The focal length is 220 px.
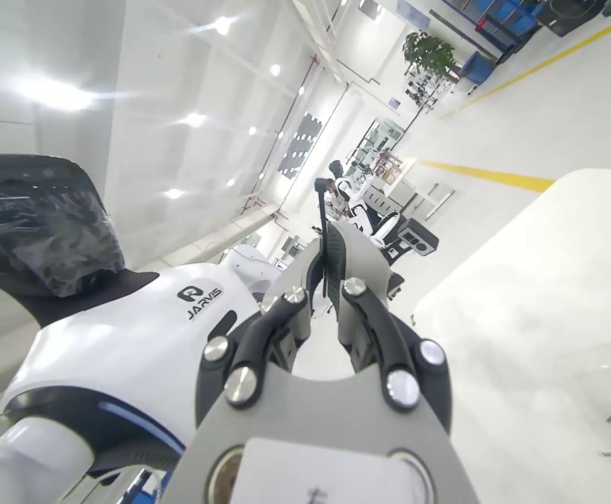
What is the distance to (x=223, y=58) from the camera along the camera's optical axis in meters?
4.38

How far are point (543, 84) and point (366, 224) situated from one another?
8.076 ft

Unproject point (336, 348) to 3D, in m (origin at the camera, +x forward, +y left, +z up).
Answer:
(2.827, -0.172, -1.507)

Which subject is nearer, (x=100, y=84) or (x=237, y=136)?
(x=100, y=84)

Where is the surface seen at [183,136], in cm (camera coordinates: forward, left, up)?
(452.6, 300.1, 211.0)

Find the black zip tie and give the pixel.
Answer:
(323, 211)

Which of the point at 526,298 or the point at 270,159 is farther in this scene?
the point at 270,159

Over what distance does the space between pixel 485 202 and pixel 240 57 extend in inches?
219.48

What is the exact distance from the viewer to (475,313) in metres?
0.54

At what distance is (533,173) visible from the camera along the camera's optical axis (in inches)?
64.76

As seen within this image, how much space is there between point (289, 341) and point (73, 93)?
16.206ft

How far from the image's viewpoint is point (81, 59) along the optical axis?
2834 mm

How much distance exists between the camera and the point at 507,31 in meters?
3.50

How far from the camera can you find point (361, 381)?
2.46 inches

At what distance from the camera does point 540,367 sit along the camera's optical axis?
1.191ft

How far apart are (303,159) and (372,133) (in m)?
2.36

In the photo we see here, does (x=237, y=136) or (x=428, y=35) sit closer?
(x=428, y=35)

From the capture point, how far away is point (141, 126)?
382.8cm
